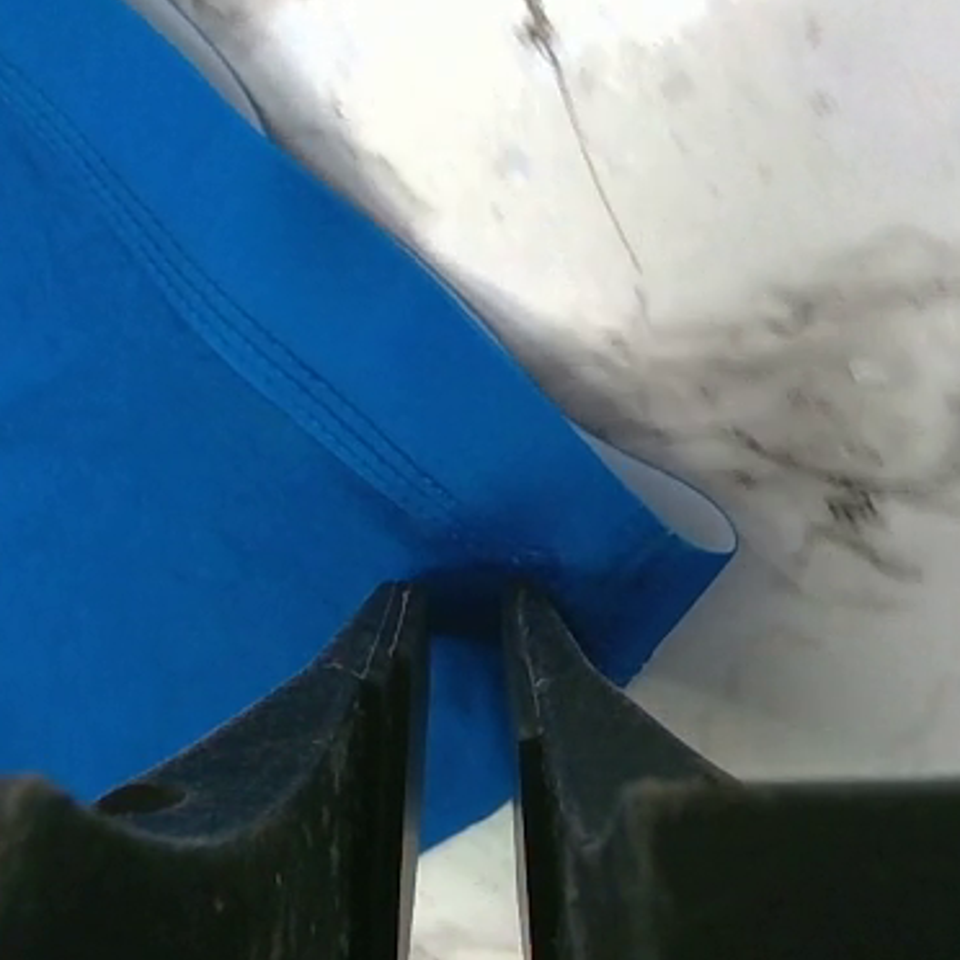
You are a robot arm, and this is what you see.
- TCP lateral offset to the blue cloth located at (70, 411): 6.9 cm left
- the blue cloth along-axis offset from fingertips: 3.9 cm
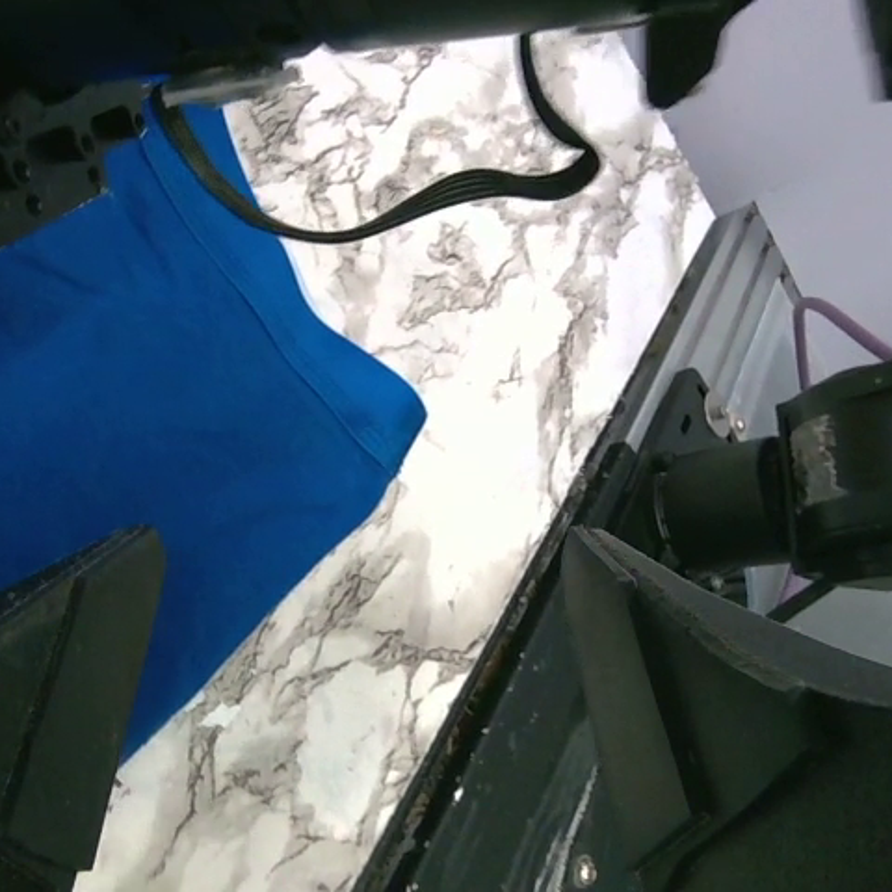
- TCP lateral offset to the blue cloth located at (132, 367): 6.8 cm left
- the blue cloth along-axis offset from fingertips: 7.3 cm
